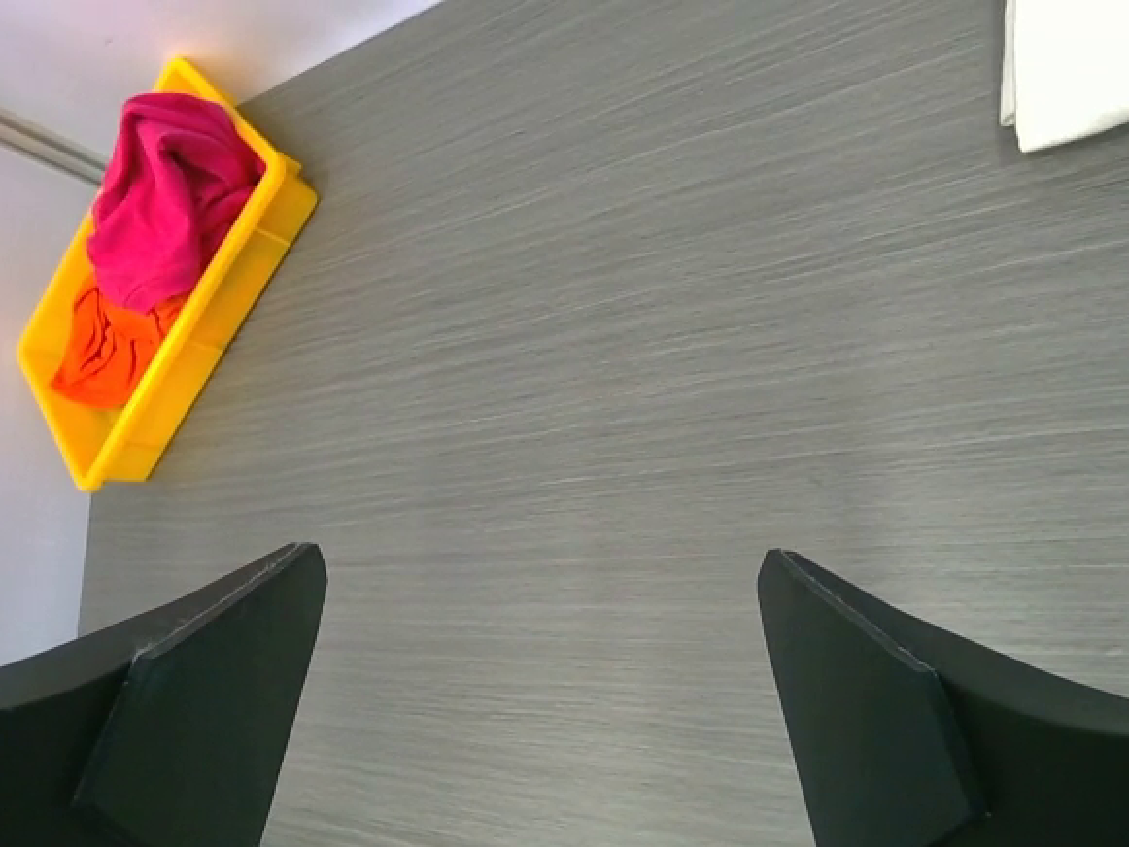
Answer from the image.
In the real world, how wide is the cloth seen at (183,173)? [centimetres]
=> 10.5 cm.
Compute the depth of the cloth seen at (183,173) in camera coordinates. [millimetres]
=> 632 mm.
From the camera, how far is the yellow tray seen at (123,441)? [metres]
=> 0.711 m.
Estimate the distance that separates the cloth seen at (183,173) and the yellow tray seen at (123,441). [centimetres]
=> 25.4 cm.
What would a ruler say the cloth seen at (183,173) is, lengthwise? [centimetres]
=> 19.0 cm.
